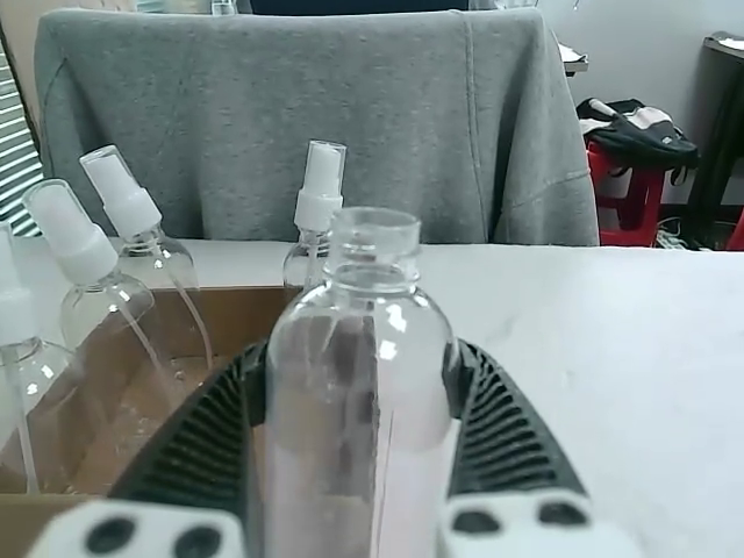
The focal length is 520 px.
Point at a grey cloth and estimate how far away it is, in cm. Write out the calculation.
Pixel: (350, 116)
Edge pixels: (41, 127), (579, 127)
Apparent size = 579 − 41 = 538 px
Physical size ≈ 52.4 cm
Distance = focal length × physical size ÷ apparent size = 520 × 52.4 ÷ 538 = 50.6 cm
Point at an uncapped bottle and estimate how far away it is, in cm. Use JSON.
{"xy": [362, 385], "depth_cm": 11.7}
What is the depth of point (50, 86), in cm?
50.1
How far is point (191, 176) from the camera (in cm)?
52.7
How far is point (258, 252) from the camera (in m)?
0.517
